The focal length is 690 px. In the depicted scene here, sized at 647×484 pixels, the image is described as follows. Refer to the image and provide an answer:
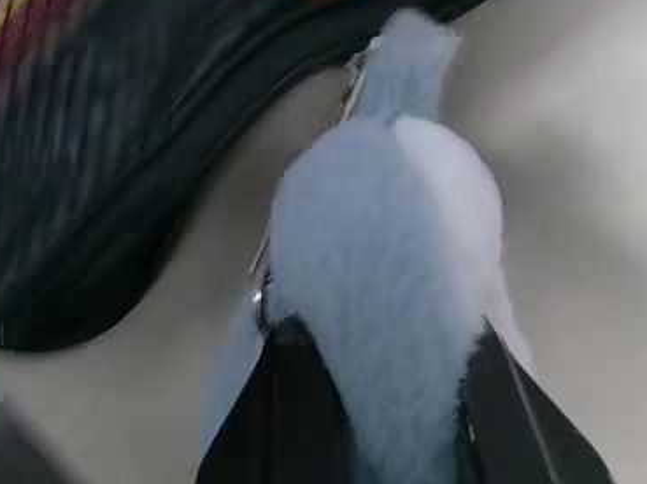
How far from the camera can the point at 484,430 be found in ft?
0.205

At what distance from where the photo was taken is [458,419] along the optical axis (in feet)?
0.211

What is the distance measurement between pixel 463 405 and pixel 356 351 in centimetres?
1.1

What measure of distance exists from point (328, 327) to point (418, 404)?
1.2 centimetres

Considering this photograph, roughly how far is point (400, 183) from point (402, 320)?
0.015 metres

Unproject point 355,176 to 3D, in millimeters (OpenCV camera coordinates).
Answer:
(3, -7, 77)

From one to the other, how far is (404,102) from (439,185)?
1.06 inches

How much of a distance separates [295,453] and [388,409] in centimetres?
1.0

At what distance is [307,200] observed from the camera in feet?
0.262

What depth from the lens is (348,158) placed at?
0.079 m

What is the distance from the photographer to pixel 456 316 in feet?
0.226

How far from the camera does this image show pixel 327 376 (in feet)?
0.222

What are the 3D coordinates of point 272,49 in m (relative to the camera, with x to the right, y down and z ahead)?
(-0.010, -0.037, 0.134)

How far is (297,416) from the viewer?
63 mm

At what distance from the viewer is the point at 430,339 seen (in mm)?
67

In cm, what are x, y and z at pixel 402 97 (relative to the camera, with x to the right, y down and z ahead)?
(1.1, -2.1, 10.0)

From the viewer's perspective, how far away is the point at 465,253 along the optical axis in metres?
0.073
